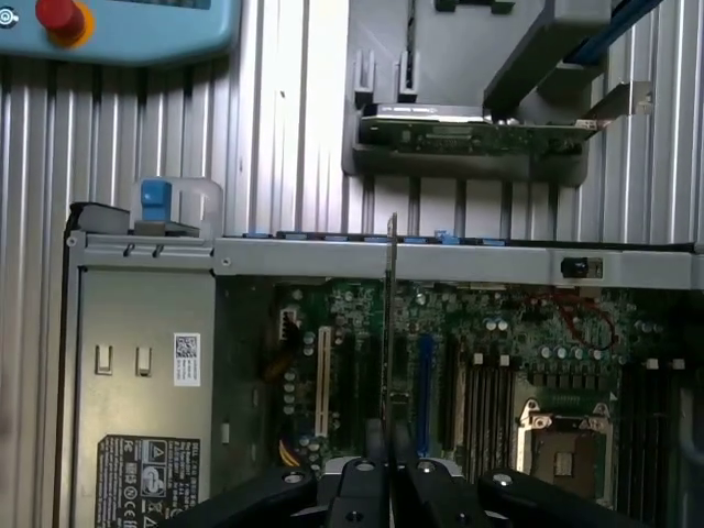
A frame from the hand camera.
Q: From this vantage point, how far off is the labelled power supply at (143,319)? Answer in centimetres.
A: 21 centimetres
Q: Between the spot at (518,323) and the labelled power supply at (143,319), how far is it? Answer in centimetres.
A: 28 centimetres
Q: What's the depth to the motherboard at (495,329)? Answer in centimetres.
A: 35 centimetres
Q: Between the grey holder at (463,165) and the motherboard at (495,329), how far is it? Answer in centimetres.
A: 14 centimetres
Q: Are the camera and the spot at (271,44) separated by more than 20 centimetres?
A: Yes
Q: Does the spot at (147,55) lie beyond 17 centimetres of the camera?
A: Yes
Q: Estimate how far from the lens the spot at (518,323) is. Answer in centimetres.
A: 35 centimetres
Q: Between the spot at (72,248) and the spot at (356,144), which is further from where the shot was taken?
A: The spot at (356,144)
